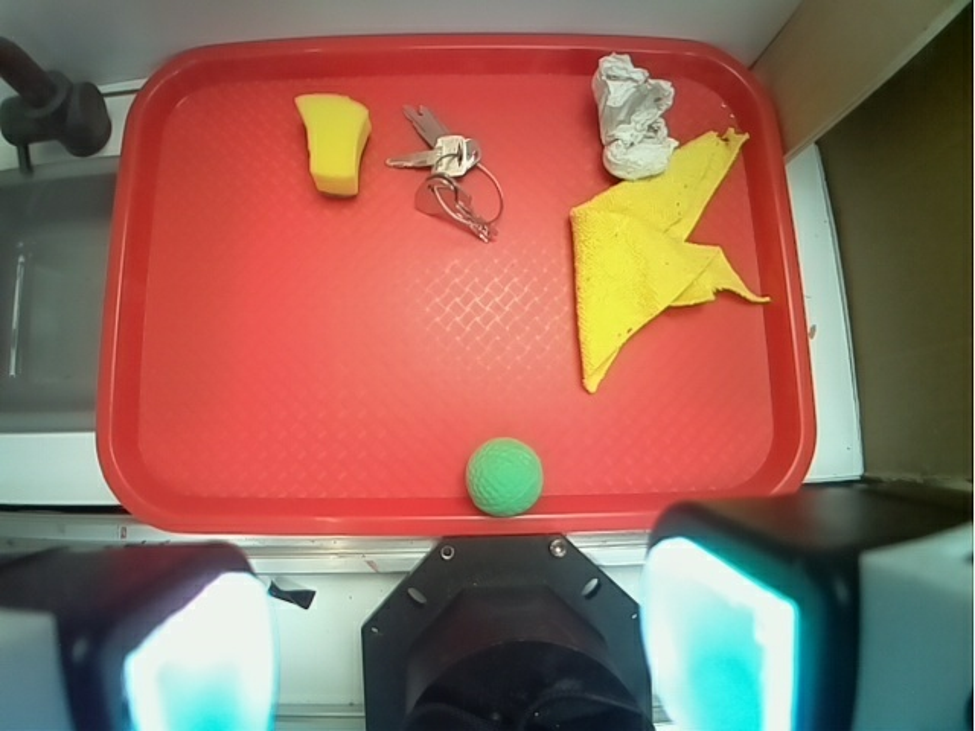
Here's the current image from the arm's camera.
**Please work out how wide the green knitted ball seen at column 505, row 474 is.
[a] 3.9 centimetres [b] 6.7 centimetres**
a

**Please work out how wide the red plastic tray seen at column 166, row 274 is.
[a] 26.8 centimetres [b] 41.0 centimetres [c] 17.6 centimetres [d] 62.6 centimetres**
b

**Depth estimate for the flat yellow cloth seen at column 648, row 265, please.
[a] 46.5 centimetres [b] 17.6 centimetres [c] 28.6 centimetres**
c

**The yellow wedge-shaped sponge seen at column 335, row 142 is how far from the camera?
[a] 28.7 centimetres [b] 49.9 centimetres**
a

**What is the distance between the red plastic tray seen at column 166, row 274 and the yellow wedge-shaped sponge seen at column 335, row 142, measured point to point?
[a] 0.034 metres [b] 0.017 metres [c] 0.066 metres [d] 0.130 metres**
d

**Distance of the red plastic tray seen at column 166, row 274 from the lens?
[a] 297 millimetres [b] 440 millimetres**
a

